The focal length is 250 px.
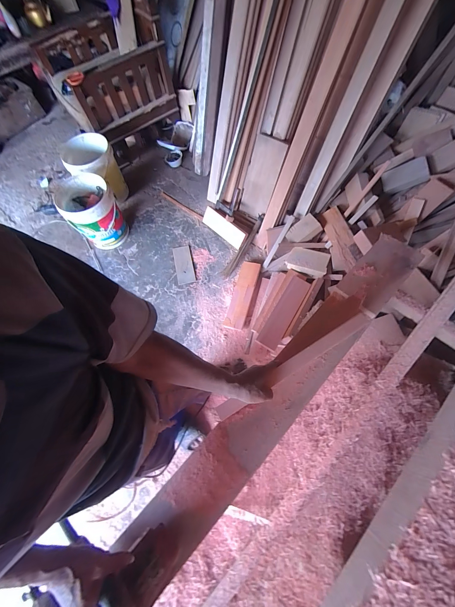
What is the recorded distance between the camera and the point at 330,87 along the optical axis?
1.171 m

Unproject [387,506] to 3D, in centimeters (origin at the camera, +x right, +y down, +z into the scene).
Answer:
(39.6, 50.1, 62.4)

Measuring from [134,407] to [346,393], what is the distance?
99.9 centimetres

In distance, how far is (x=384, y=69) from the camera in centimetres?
112.9

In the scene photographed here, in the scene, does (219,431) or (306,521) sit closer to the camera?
(219,431)

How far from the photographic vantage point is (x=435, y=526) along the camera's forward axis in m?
0.501

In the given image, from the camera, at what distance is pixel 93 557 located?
0.404 metres

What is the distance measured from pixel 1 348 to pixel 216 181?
1770mm

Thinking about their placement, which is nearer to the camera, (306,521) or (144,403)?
(144,403)

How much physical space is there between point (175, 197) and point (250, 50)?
0.926 m

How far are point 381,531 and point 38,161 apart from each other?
9.455 ft

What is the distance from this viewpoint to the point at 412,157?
141.3 centimetres

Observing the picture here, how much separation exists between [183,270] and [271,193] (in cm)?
72.1

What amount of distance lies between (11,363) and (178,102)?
2.353 m

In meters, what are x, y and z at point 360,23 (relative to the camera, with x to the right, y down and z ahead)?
(0.557, -1.167, 1.052)

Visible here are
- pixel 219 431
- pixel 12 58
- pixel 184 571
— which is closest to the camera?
pixel 219 431

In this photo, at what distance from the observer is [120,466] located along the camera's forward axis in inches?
16.19

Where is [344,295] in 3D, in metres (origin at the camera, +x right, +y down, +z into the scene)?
(0.356, -0.025, 0.768)

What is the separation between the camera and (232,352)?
4.533ft

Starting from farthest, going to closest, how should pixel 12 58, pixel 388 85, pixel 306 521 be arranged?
1. pixel 12 58
2. pixel 388 85
3. pixel 306 521

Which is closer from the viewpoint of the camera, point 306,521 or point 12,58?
point 306,521

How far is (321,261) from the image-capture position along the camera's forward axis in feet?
4.525

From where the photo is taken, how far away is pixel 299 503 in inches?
33.54
